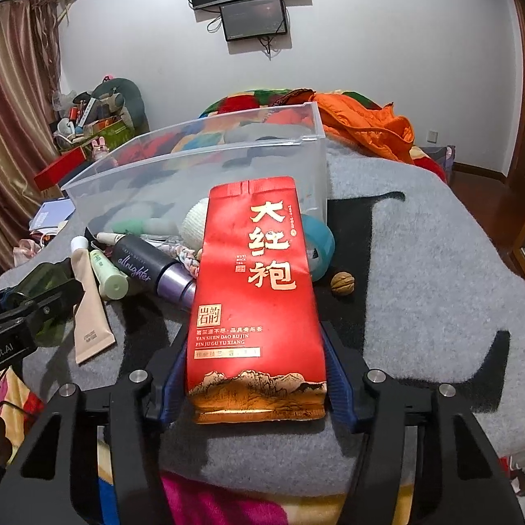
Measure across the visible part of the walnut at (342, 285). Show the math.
Actual size ≈ 1.4 cm
Edge pixels: (342, 271), (342, 296)
Size in the image = 296 − 271 = 25 px
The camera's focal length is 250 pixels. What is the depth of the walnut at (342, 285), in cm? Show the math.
Distance = focal length × actual size ÷ size in the image = 250 × 1.4 ÷ 25 = 14.0 cm
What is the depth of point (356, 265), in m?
0.158
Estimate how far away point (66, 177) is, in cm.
95.5
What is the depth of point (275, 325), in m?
0.099
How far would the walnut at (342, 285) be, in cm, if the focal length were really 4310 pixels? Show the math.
Distance = focal length × actual size ÷ size in the image = 4310 × 1.4 ÷ 25 = 241.4 cm
